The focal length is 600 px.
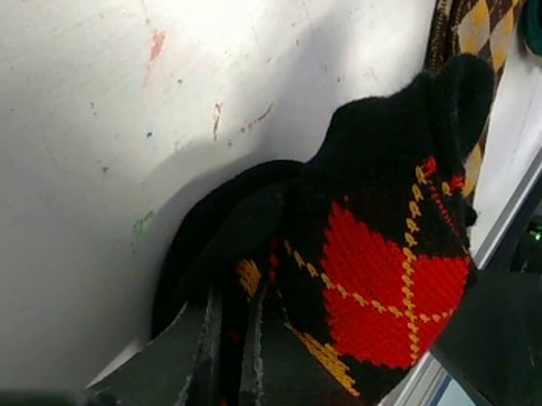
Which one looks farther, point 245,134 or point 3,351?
point 245,134

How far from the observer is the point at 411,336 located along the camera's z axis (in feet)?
0.46

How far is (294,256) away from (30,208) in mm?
58

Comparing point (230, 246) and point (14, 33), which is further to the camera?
point (230, 246)

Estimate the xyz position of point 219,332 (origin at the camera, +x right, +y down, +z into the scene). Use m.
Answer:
(-0.009, 0.023, 0.105)

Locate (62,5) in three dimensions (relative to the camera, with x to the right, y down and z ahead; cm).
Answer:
(-3.6, -3.4, 10.3)

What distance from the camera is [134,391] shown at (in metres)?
0.08

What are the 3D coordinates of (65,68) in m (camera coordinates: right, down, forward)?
(-0.037, -0.024, 0.107)

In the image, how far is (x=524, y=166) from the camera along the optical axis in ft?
1.39

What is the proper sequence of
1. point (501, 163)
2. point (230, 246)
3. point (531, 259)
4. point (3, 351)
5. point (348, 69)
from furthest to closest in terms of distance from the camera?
point (531, 259) → point (501, 163) → point (348, 69) → point (230, 246) → point (3, 351)

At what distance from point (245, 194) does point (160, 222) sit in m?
0.03

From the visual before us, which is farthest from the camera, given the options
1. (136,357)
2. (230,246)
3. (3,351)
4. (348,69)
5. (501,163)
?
(501,163)

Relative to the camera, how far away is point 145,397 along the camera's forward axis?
7.6cm

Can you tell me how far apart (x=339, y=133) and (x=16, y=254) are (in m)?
0.07

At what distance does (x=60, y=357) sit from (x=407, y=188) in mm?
82

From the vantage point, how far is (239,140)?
0.15 meters

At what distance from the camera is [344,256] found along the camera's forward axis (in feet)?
0.44

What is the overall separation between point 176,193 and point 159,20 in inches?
1.55

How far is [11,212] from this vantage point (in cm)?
10.7

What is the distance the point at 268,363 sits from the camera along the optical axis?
0.296 ft

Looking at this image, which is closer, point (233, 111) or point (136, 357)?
point (136, 357)

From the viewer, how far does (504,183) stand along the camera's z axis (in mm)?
393

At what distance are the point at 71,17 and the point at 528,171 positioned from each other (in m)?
0.40
